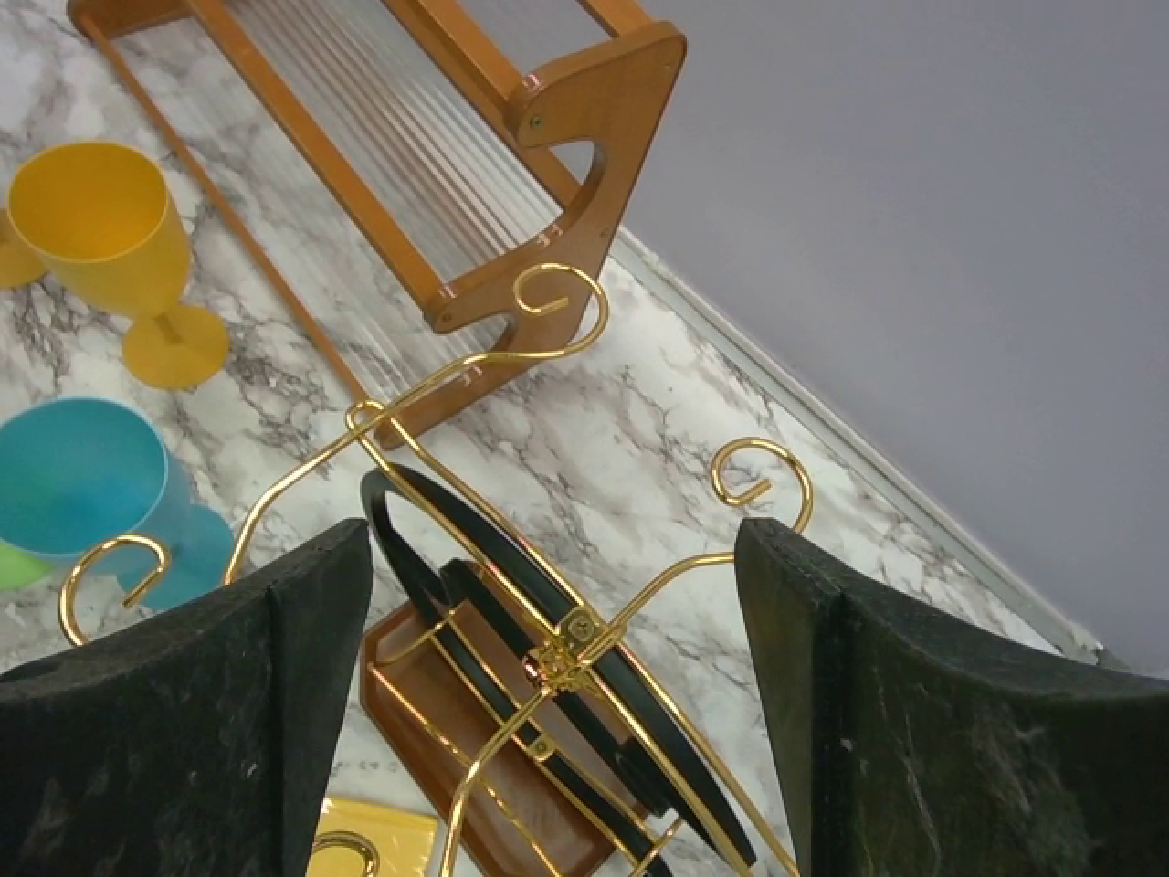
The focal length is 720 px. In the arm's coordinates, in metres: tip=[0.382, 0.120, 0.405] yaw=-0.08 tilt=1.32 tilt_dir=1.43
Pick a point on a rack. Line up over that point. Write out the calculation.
Rack: pixel (558, 667)
Where the gripper would land: (455, 701)
Error right in the picture: about 0.020 m
Error up in the picture: about -0.012 m, after correcting for the viewing angle (in raw pixels, the point is above the landing spot)
Picture right, in the arm's axes = (cos(yaw), sin(yaw)) = (cos(-0.08), sin(-0.08)) = (0.997, -0.080)
Picture up, in the arm's axes = (-sin(yaw), cos(yaw)) = (0.080, 0.997)
Move = error right * picture right + error up * picture up = 0.020 * (0.997, -0.080) + (-0.012) * (0.080, 0.997) = (0.019, -0.014) m
Target = tip + move = (0.382, 0.120) + (0.019, -0.014) = (0.401, 0.106) m
Distance to move = sqrt(0.019^2 + (-0.014)^2) = 0.024 m
Lined up to begin with (within 0.02 m)? 0.024 >= 0.02, so no
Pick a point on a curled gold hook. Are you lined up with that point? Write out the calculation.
Curled gold hook: pixel (66, 612)
Where the gripper would land: (455, 701)
Error right in the picture: about -0.144 m
Error up in the picture: about 0.006 m
Picture right, in the arm's axes = (cos(yaw), sin(yaw)) = (cos(-0.08), sin(-0.08)) = (0.997, -0.080)
Picture up, in the arm's axes = (-sin(yaw), cos(yaw)) = (0.080, 0.997)
Move = error right * picture right + error up * picture up = -0.144 * (0.997, -0.080) + 0.006 * (0.080, 0.997) = (-0.143, 0.018) m
Target = tip + move = (0.382, 0.120) + (-0.143, 0.018) = (0.239, 0.138) m
Distance to move = sqrt((-0.143)^2 + 0.018^2) = 0.144 m
Lined up (within 0.02 m)? 0.144 >= 0.02, so no
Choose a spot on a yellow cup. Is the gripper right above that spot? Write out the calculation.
Yellow cup: pixel (92, 218)
Where the gripper would land: (455, 701)
Error right in the picture: about -0.245 m
Error up in the picture: about 0.270 m
Picture right, in the arm's axes = (cos(yaw), sin(yaw)) = (cos(-0.08), sin(-0.08)) = (0.997, -0.080)
Picture up, in the arm's axes = (-sin(yaw), cos(yaw)) = (0.080, 0.997)
Move = error right * picture right + error up * picture up = -0.245 * (0.997, -0.080) + 0.270 * (0.080, 0.997) = (-0.223, 0.289) m
Target = tip + move = (0.382, 0.120) + (-0.223, 0.289) = (0.159, 0.409) m
Distance to move = sqrt((-0.223)^2 + 0.289^2) = 0.365 m
Lined up (within 0.02 m)? 0.365 >= 0.02, so no
